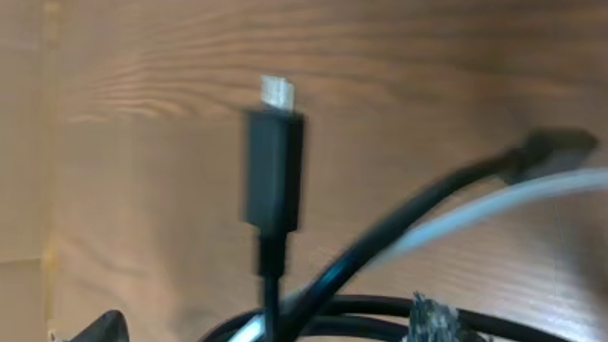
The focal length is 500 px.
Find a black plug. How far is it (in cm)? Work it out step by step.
Location: (553, 153)
Opposite edges: (541, 128), (552, 173)
Size in the image = √((552 - 541)² + (173 - 128)²) = 46 px
Actual size ≈ 2.1 cm
Depth = focal length × actual size / size in the image = 500 × 2.1 / 46 = 22.8 cm
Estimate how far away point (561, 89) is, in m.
0.216
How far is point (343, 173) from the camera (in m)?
0.321
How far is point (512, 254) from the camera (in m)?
0.234
